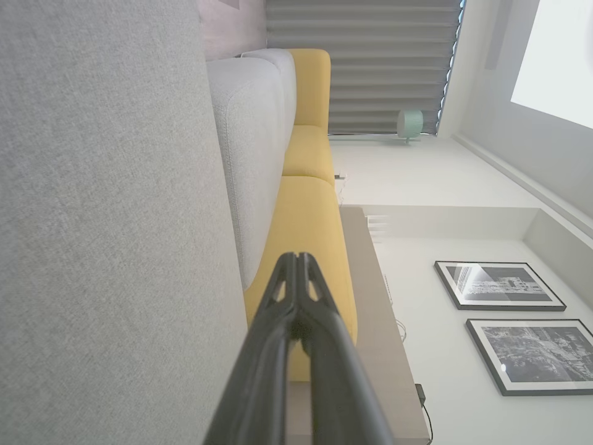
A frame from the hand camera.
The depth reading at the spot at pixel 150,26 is twenty-five centimetres.
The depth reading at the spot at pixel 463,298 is one hundred seventy-three centimetres.
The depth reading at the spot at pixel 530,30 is two hundred seventy-five centimetres.
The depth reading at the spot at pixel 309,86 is two hundred eighty-four centimetres.
